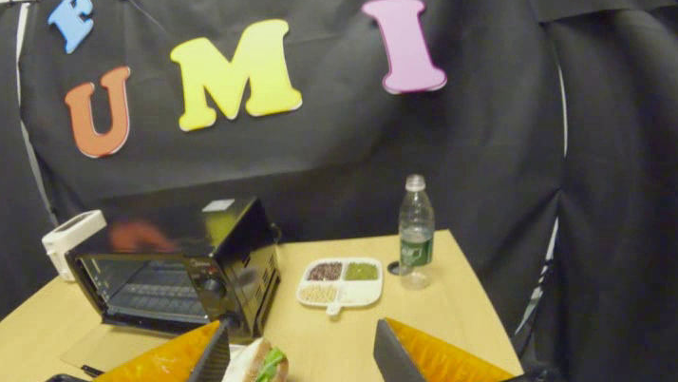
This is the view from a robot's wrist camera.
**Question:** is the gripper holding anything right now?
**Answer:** no, its jaws are open and don't seem to be gripping anything.

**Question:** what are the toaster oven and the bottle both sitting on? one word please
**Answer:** table

**Question:** Judging from the image, how far is the spot at pixel 516,83 from the divided snack tray at 341,281? Use a full sentence.
**Answer:** Taking depth into account, the spot at pixel 516,83 and the divided snack tray at 341,281 are 29.9 in apart.

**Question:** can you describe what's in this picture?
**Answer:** an open gripper with orange pads faces a light wooden table with a black toaster oven, a divided white tray of food, a clear bottle and part of a sandwich, in front of a black curtain with colorful letters.

**Question:** Say which is more distant from the camera: the spot at pixel 516,83 or the divided snack tray at 341,281. Use a full sentence.
**Answer:** Seen from the camera, of the spot at pixel 516,83 and the divided snack tray at 341,281 the further one is the spot at pixel 516,83.

